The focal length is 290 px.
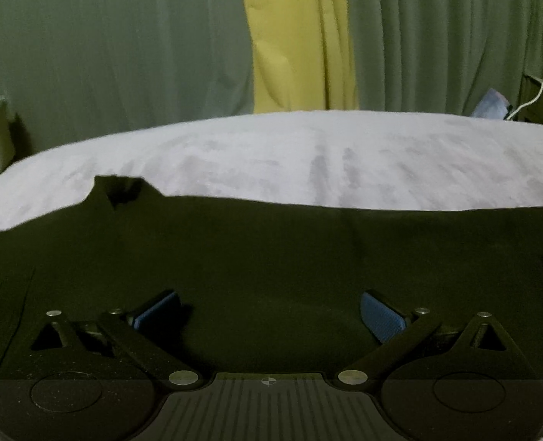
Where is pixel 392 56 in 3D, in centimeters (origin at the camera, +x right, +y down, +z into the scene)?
(49.7, -67.5, 97.1)

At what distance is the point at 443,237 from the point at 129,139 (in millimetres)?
510

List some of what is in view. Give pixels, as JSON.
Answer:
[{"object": "dark pants", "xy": [267, 248]}]

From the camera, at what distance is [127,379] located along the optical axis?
0.055 meters

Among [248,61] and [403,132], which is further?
[248,61]

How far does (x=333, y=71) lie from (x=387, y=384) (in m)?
1.103

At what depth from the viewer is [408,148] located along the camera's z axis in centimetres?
34.5

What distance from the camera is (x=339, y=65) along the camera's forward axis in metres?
0.944

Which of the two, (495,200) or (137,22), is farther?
(137,22)

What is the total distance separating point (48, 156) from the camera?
0.497m

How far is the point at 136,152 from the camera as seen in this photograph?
0.421m

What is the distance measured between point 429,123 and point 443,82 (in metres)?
0.934

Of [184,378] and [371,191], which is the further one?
[371,191]

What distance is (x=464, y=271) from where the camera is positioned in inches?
6.12

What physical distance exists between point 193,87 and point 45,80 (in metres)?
0.856

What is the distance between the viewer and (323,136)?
372mm

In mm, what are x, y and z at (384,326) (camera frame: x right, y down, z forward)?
(48, 45, 109)

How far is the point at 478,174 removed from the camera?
304 millimetres
